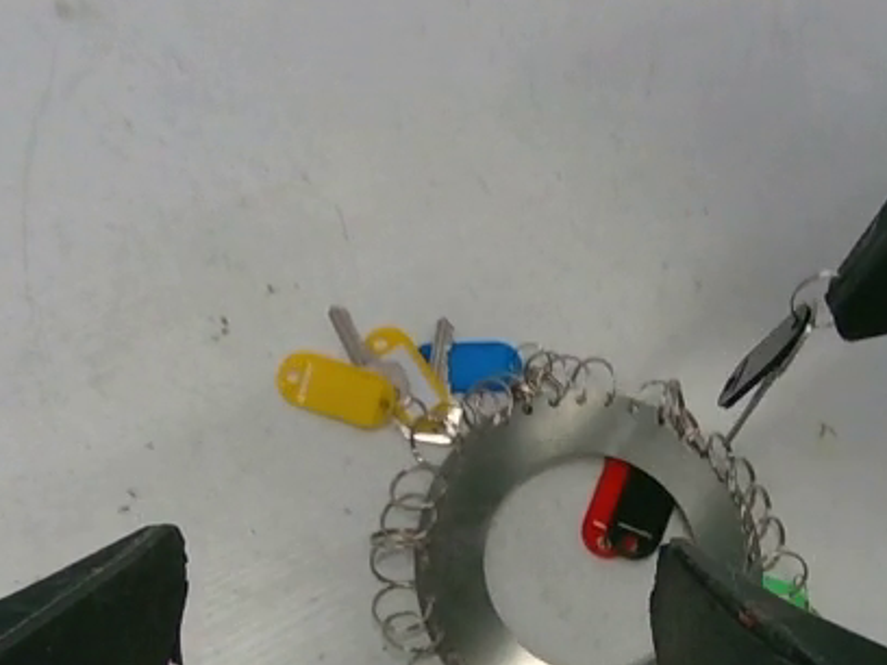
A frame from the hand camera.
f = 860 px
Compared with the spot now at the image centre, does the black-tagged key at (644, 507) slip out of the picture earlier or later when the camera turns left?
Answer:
Earlier.
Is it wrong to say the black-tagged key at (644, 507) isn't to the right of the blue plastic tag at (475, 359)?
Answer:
Yes.
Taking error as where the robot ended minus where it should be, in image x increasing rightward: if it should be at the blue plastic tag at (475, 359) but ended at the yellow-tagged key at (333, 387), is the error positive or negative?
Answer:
Negative.
